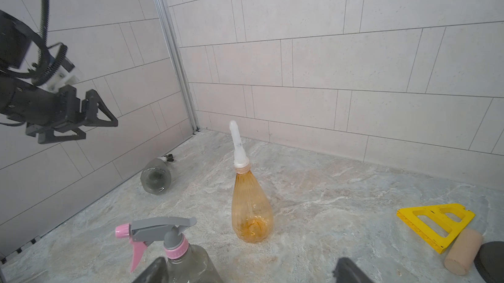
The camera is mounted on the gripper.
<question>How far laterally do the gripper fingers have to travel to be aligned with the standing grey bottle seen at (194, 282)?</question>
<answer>Best guess: 3.3 in to the left.</answer>
